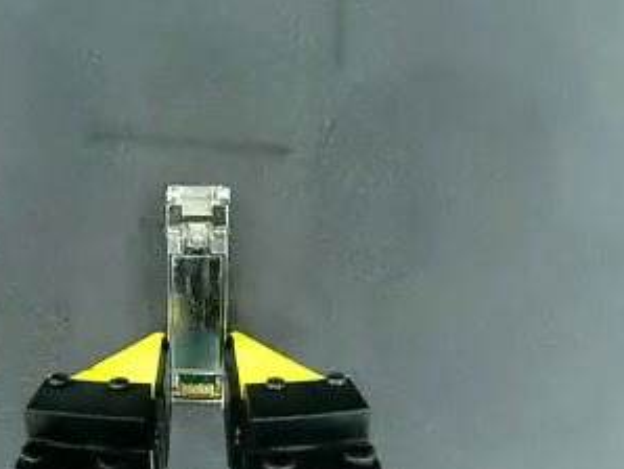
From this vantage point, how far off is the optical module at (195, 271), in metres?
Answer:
0.110 metres
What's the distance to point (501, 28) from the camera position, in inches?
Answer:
4.9 inches
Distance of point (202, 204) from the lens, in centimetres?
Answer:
11.0 centimetres
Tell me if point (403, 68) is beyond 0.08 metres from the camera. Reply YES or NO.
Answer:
YES
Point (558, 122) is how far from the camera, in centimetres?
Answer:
13.0 centimetres
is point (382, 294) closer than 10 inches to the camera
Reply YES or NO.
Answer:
YES
